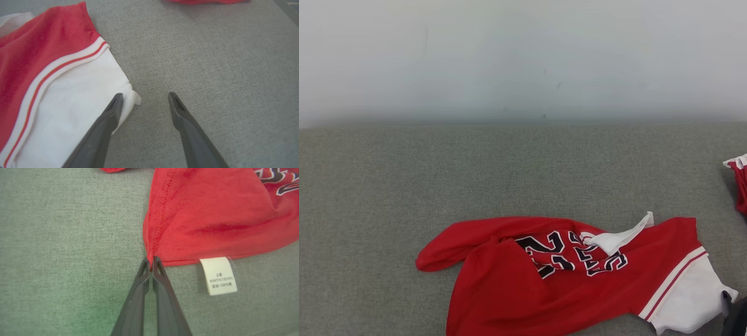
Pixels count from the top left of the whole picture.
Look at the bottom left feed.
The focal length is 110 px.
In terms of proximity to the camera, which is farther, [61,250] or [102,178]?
[102,178]

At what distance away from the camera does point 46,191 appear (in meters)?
0.106

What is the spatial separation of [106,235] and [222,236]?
11.8 cm

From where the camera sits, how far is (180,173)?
118mm

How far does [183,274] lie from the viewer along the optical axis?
10.6cm

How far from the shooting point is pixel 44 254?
0.299 feet

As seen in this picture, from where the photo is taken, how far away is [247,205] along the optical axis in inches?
4.69

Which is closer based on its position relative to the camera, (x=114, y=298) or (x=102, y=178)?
(x=114, y=298)

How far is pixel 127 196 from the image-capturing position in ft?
0.383

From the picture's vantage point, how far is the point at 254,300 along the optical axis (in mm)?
108

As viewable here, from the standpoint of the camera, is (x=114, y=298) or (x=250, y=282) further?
(x=250, y=282)

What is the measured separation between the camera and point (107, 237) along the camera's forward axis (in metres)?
0.102

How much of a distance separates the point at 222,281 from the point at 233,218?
0.068m

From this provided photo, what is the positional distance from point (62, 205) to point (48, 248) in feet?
0.143

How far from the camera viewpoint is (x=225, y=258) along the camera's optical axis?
0.114 meters

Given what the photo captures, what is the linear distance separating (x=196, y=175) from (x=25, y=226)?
181 mm

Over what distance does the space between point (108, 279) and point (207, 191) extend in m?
0.141

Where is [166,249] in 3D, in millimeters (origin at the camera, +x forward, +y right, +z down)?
(107, 16, -7)

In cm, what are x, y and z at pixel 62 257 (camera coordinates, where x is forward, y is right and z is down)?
(9.3, -7.4, 0.1)

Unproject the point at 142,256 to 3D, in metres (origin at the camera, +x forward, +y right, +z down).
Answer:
(0.102, -0.006, 0.000)

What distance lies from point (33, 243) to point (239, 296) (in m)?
0.196
